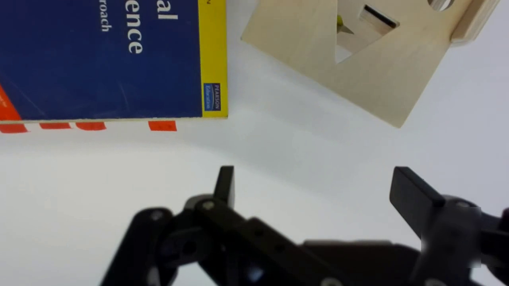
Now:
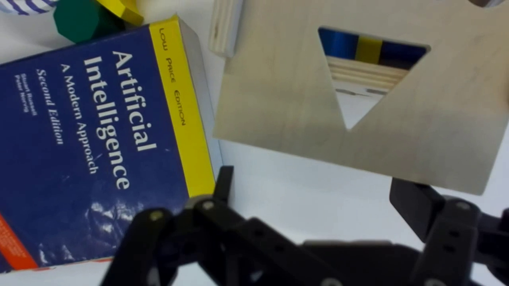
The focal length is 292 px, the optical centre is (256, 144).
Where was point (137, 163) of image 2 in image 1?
[154, 31]
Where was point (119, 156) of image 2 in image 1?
[137, 20]
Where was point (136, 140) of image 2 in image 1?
[159, 8]
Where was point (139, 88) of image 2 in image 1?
out of view
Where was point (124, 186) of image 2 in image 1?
[136, 50]
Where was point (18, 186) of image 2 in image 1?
[11, 29]
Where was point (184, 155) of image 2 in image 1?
[203, 33]
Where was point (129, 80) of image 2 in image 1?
out of view
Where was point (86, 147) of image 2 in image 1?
[102, 2]
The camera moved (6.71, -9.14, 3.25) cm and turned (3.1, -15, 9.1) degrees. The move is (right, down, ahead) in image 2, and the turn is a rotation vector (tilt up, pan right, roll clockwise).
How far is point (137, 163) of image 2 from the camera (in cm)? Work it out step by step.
Same point in image 1: (154, 31)
Lens distortion: small
Without the rotation = (154, 31) rotated by (-3.1, 15, -9.1) degrees = (221, 65)
Shift in y = 65 - 163 = -98 px
Pixels from centre = 65 - 144 = -79 px
Depth = (focal length * move down - pixels from centre * move ahead) / shift = (292 * (-9.14) - (-79) * 3.25) / (-98) = (-2668.88 - (-256.75)) / (-98) = -2412.13 / (-98) = 24.6 cm
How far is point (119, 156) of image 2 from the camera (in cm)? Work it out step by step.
Same point in image 1: (137, 20)
Lens distortion: small
Without the rotation = (137, 20) rotated by (-3.1, 15, -9.1) degrees = (205, 59)
Shift in y = 59 - 156 = -97 px
Pixels from centre = 59 - 144 = -85 px
Depth = (focal length * move down - pixels from centre * move ahead) / shift = (292 * (-9.14) - (-85) * 3.25) / (-97) = (-2668.88 - (-276.25)) / (-97) = -2392.63 / (-97) = 24.7 cm
